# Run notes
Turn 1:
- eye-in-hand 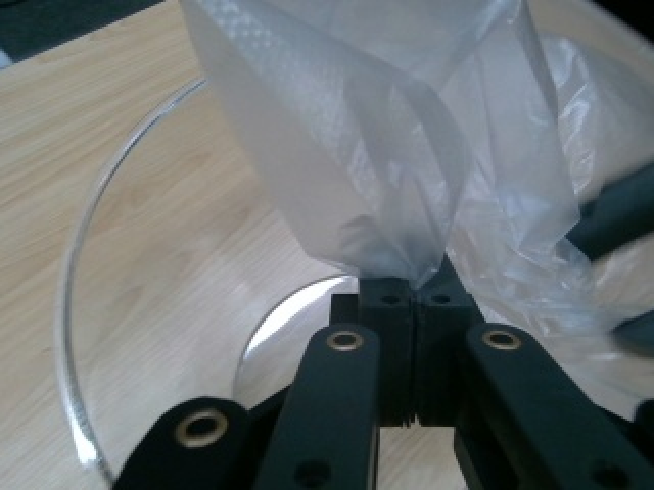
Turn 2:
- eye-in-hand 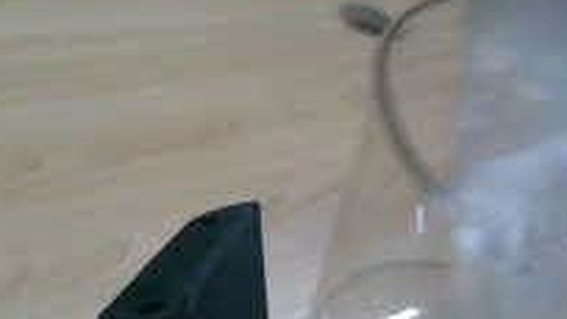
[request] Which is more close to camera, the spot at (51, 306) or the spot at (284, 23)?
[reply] the spot at (51, 306)
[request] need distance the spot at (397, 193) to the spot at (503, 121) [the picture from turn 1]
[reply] approximately 47 mm
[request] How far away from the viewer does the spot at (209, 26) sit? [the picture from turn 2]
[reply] approximately 451 mm
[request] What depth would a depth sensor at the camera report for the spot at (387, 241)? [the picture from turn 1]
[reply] approximately 100 mm
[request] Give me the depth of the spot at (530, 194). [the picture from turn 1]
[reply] approximately 122 mm
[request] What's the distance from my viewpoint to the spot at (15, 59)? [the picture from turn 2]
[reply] approximately 380 mm
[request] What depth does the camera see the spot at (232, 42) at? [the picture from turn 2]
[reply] approximately 441 mm
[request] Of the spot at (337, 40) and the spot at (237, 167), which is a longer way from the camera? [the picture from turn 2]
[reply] the spot at (337, 40)
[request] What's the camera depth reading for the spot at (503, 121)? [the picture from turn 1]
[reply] approximately 124 mm
